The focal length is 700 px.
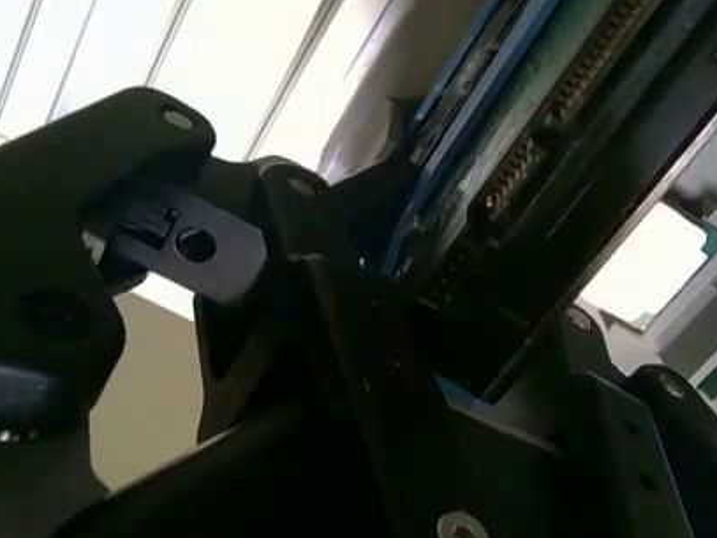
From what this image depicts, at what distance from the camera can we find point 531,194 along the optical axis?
10.4cm

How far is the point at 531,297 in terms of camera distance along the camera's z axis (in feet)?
0.353

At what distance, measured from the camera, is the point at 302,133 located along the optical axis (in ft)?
0.791

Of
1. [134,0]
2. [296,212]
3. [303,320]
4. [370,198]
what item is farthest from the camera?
[134,0]

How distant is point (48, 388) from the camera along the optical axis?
6.9 centimetres

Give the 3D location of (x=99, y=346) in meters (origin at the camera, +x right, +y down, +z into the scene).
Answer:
(-0.026, 0.008, 0.073)

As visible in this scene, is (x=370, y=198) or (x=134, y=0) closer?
(x=370, y=198)

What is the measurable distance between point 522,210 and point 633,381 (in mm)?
37

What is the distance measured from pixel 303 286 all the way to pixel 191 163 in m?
0.031

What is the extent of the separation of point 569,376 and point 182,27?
17.6 cm

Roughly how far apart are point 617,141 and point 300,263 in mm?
49

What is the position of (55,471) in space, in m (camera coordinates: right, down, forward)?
(-0.029, 0.019, 0.069)

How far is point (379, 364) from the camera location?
8.4 cm

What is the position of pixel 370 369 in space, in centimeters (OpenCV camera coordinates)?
(0.2, 1.2, 8.3)

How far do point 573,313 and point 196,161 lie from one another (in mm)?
73

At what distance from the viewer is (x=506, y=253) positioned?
0.107 meters

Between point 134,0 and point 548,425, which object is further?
point 134,0

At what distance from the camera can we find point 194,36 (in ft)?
0.746

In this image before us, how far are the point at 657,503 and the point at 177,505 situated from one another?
0.184 feet

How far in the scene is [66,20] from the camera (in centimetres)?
22.9

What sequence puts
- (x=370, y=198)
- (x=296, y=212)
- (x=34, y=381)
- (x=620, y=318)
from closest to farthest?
(x=34, y=381), (x=296, y=212), (x=370, y=198), (x=620, y=318)

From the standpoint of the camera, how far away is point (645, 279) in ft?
0.780

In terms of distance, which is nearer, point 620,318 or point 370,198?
point 370,198
